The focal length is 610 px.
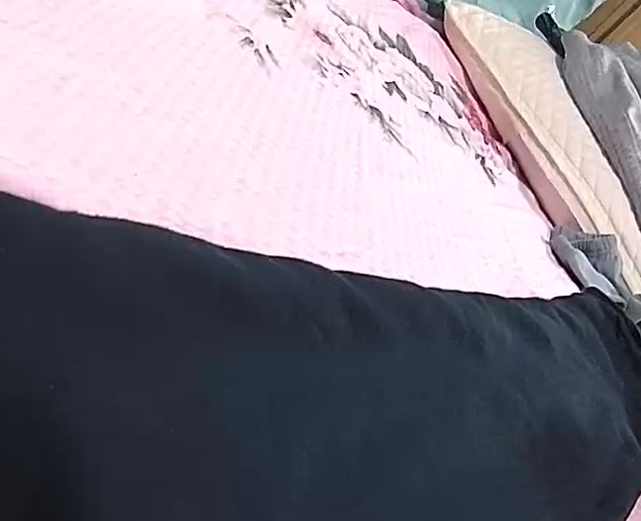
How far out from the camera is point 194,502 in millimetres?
128

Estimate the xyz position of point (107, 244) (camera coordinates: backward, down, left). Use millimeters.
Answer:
(-153, -5, 55)

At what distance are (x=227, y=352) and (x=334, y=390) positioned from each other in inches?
1.47

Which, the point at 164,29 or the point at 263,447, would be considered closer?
the point at 263,447

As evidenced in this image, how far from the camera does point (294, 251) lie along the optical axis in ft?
0.833

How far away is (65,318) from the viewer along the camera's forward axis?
0.436 ft

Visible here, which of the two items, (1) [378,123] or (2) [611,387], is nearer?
(2) [611,387]

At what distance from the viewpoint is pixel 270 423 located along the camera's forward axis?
0.155 m

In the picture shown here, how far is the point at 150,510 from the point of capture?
120 mm

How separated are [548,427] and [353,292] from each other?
0.119m

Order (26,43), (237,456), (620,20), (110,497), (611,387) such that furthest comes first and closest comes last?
(620,20), (611,387), (26,43), (237,456), (110,497)

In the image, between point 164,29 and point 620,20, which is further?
point 620,20

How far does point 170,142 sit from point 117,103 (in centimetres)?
2.9

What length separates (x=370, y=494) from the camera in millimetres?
162

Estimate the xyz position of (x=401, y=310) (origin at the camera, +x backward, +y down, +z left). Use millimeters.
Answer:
(-231, 19, -31)

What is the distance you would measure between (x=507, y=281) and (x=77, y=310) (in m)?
0.313

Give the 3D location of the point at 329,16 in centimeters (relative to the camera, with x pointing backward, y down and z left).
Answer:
(-50.6, -21.6, -0.9)

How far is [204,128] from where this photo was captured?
10.75 inches

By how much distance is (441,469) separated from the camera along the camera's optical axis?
189 millimetres

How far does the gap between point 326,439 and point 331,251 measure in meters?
0.121

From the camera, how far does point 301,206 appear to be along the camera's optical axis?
0.922 feet

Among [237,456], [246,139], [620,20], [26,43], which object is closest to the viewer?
[237,456]

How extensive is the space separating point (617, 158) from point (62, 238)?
654 mm
